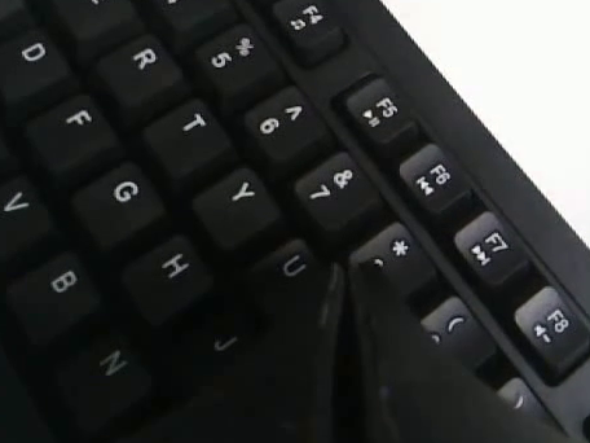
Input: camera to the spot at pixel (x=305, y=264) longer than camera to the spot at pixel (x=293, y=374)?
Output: yes
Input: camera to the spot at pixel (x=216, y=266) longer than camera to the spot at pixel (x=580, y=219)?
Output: no
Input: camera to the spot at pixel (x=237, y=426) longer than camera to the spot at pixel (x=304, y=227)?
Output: no
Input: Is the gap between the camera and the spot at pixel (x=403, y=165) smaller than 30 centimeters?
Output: yes
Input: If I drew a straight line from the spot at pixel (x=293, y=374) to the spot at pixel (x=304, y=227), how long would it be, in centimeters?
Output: 5.8
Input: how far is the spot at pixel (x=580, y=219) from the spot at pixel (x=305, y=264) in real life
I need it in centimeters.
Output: 7.4
